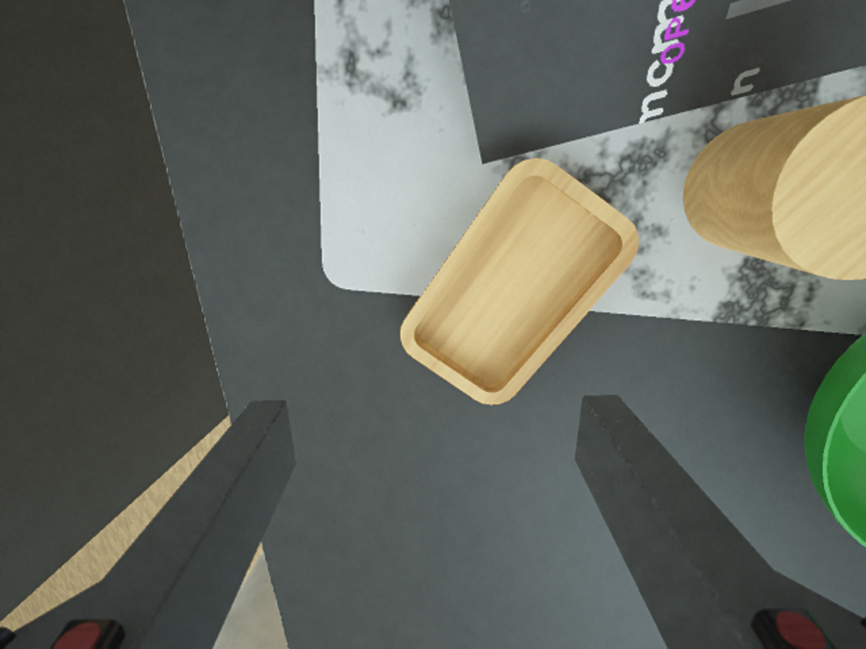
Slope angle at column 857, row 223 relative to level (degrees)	0
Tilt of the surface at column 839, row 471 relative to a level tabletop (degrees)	35
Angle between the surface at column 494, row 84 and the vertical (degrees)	48
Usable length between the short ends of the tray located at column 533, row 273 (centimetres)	7.3
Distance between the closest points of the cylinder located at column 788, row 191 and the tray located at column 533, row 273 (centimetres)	1.9
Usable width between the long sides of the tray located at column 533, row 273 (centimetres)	4.1
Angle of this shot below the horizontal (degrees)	70
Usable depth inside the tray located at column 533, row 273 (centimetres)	0.8
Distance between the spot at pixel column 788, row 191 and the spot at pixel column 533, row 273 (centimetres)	7.3
